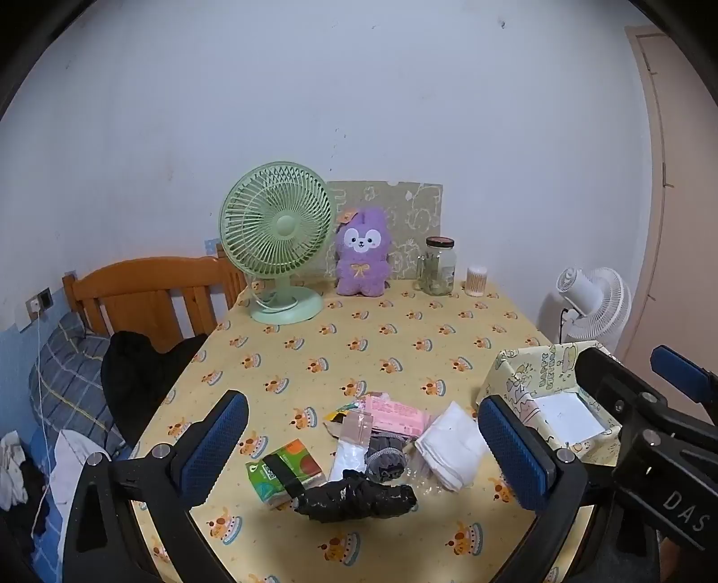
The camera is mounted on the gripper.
Operator: Where along the depth axis is the spot at column 462, row 183, counting from the camera?
Robot: 66.7 centimetres
Operator: Distance of the spot at column 207, row 386 from the lens?
Robot: 37.5 centimetres
Operator: is the spot at column 228, row 363 closer than 70 centimetres to the camera
Robot: yes
Operator: Range to the spot at column 233, row 474?
Robot: 24.8 centimetres
Operator: What's the as-the-crow-flies distance from the spot at column 207, row 386 to the spot at column 239, row 176?
Robot: 54.8 centimetres
